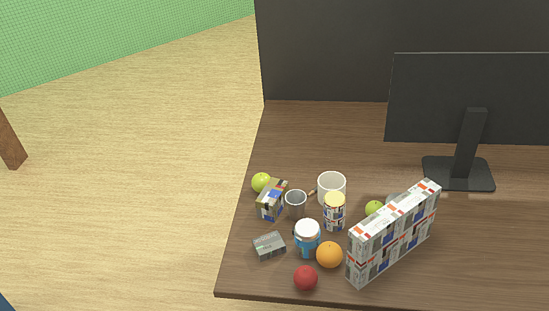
The camera's distance to the can at pixel (334, 210) comes out to 127 cm.
The camera sees the box at pixel (272, 199) at a depth of 135 cm.
The camera's distance to the jar at pixel (307, 238) comes out to 121 cm.
